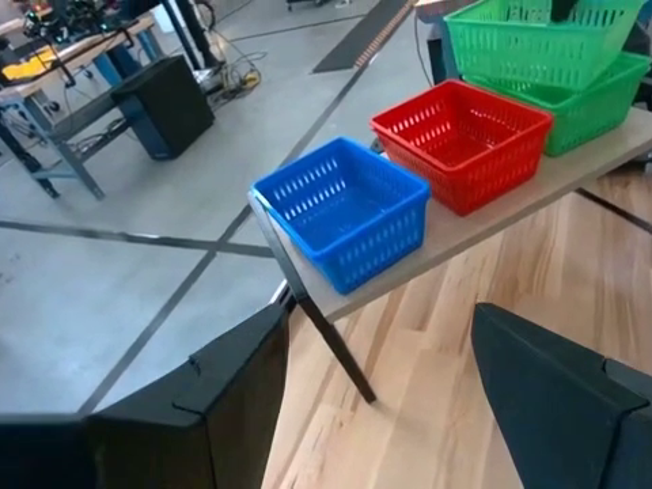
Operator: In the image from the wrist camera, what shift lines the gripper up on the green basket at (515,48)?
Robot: 148 millimetres right, then 93 millimetres up.
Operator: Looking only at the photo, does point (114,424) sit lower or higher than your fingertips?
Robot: Lower.
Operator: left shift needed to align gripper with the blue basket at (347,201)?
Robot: Yes.
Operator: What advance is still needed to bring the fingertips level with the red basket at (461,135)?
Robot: 420 millimetres.
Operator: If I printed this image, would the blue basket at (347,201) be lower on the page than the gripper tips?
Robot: No.
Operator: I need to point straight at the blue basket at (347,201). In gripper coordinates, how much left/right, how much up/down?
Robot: 13 millimetres left, then 57 millimetres down.
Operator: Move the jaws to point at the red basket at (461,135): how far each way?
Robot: 118 millimetres right, then 6 millimetres up.
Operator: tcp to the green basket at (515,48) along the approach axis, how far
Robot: 362 millimetres.
